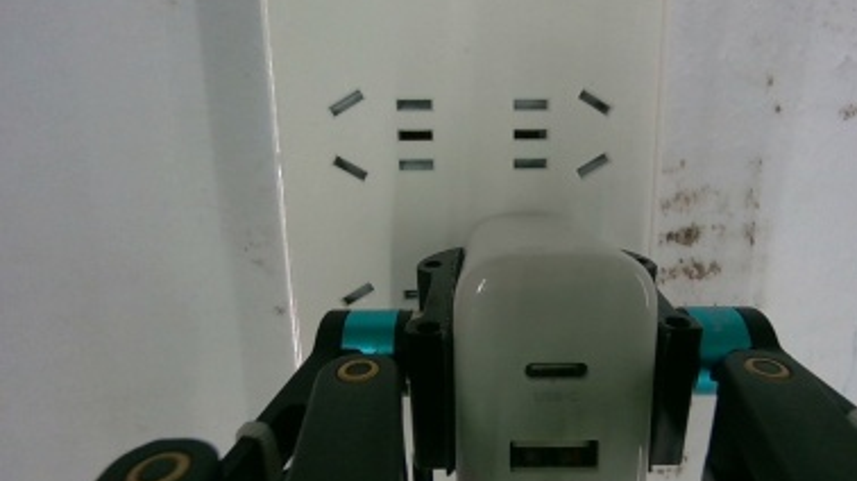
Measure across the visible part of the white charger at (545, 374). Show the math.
Actual span: about 3.0 cm
Opposite edges: (454, 374), (651, 374)
Span in the image = 651 - 454 = 197 px
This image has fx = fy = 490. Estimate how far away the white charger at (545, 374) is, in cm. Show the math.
Depth = focal length * actual span / span in the image = 490 * 3.0 / 197 = 7.5 cm
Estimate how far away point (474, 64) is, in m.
0.105
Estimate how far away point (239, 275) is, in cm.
13.8
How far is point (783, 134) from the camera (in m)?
0.143
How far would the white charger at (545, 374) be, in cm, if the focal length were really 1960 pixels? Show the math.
Depth = focal length * actual span / span in the image = 1960 * 3.0 / 197 = 29.8 cm
